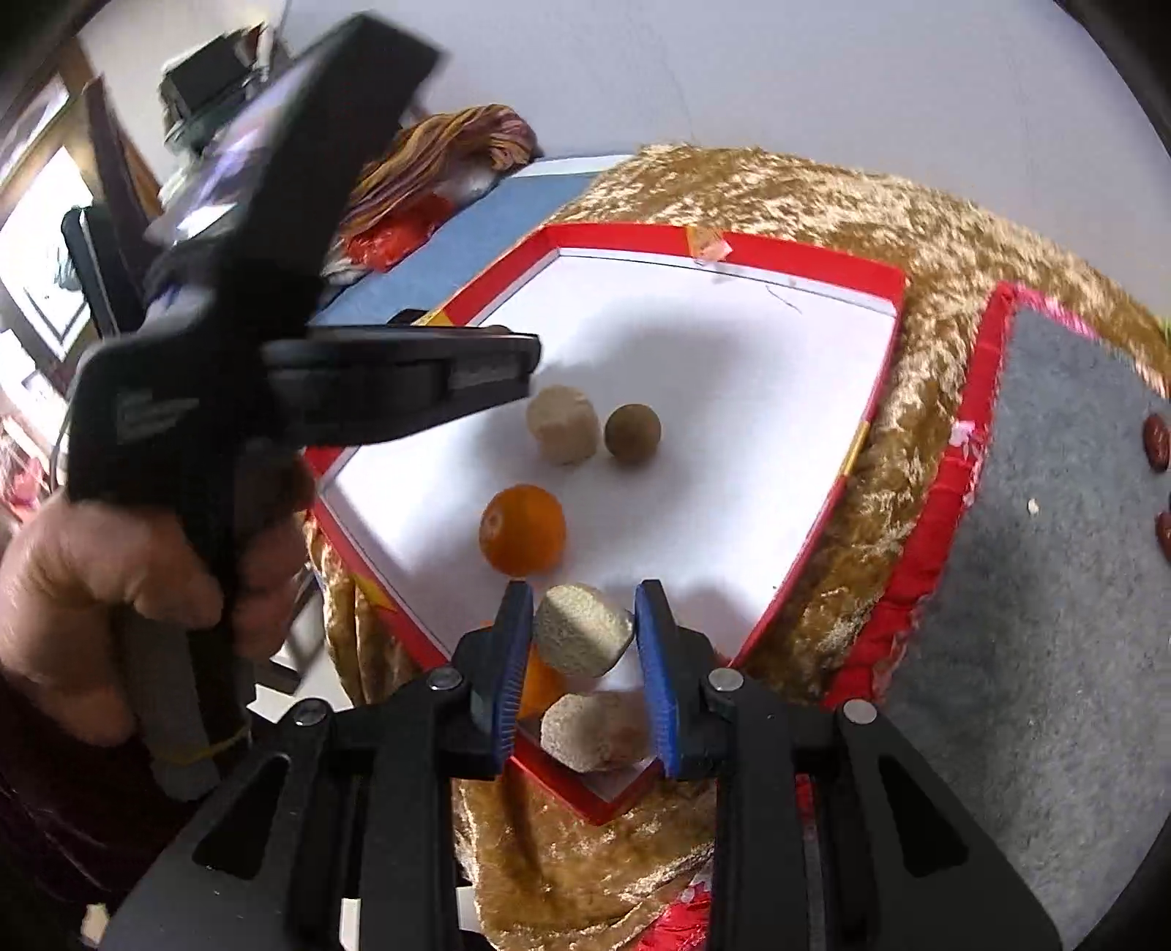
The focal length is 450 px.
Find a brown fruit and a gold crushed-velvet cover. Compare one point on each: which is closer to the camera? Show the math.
Brown fruit: at (631, 437), depth ≈ 17.3 cm
Gold crushed-velvet cover: at (640, 866), depth ≈ 9.4 cm
Compare the depths: 9.4 < 17.3
Answer: gold crushed-velvet cover
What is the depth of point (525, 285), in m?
0.314
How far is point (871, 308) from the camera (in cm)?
18.8
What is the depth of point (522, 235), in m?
0.391
